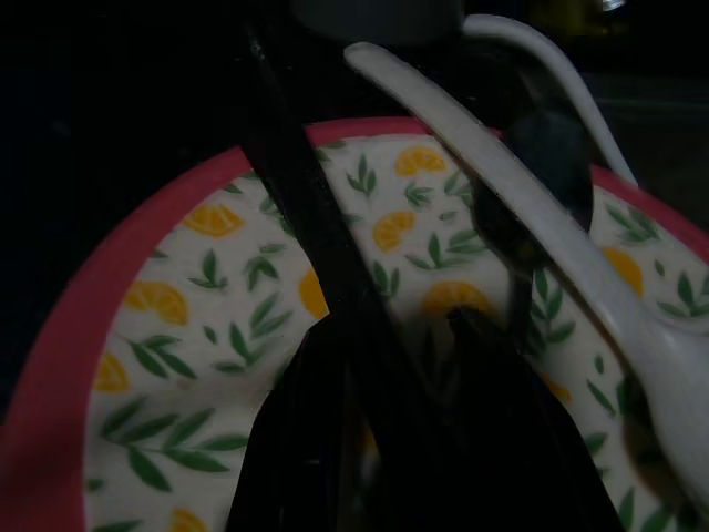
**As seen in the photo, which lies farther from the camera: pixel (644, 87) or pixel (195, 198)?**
pixel (644, 87)

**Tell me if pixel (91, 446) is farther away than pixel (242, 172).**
no

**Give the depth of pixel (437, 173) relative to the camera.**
167 mm

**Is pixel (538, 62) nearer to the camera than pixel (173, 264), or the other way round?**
pixel (173, 264)

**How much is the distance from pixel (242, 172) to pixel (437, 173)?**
70 mm

